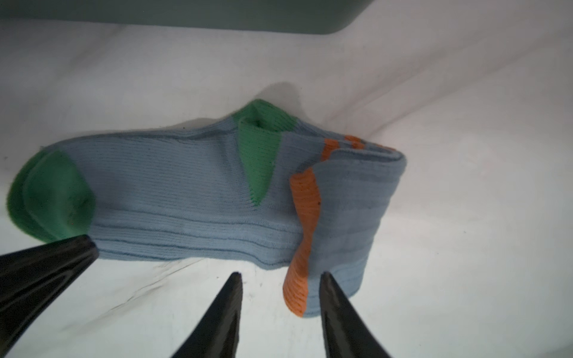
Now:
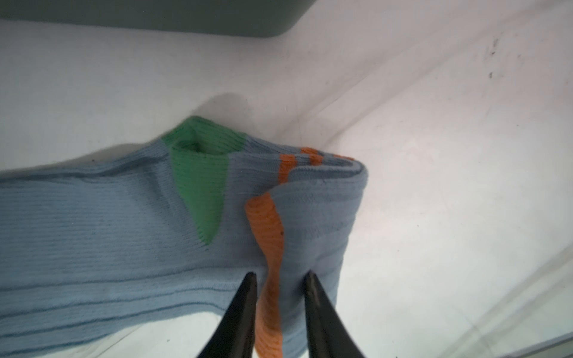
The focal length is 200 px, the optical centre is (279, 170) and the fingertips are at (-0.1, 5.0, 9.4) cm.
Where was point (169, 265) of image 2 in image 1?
[226, 216]
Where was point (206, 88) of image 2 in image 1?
[268, 77]
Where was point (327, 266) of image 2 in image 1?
[356, 242]
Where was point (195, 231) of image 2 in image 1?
[248, 192]
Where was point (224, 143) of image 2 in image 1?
[279, 123]
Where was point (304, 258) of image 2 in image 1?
[335, 226]
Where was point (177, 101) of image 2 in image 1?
[245, 86]
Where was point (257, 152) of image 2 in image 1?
[304, 135]
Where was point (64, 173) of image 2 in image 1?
[166, 135]
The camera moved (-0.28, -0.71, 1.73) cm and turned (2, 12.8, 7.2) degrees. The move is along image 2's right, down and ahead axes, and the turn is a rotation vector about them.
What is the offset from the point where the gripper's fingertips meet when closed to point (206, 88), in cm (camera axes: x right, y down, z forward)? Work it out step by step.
In image 1: (268, 77)
Lens distortion: small
Corrected for the turn = (268, 77) rotated by (-2, -12.8, -7.2) degrees = (211, 86)
Disparity in x = 211 - 206 = 5 px, too small to triangulate
Estimated depth ≈ 9.8 cm
Right of the camera ≈ -3.6 cm
Down from the camera ≈ -3.8 cm
Offset = (right, down, depth) - fingertips = (-3.6, -3.8, 9.8) - (-0.1, 5.0, 9.4) = (-3.5, -8.8, 0.4) cm
Between the fingers? no
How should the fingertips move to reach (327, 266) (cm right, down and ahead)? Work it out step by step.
In image 1: (356, 242)
Lens distortion: small
Corrected for the turn = (356, 242) rotated by (-2, -12.8, -7.2) degrees = (317, 238)
Disparity in y = 238 - 266 = -28 px
Pixels from centre = 238 - 170 = 68 px
Depth = (focal length × move down - pixels from centre × move ahead) / disparity = (200 × (-0.71) - 68 × 1.73) / (-28) = (-142 - 117.64) / (-28) = -259.64 / (-28) = 9.3 cm
Right of the camera ≈ 2.2 cm
Down from the camera ≈ 4.2 cm
Offset = (right, down, depth) - fingertips = (2.2, 4.2, 9.3) - (-0.1, 5.0, 9.4) = (2.3, -0.8, -0.1) cm
Between the fingers? maybe
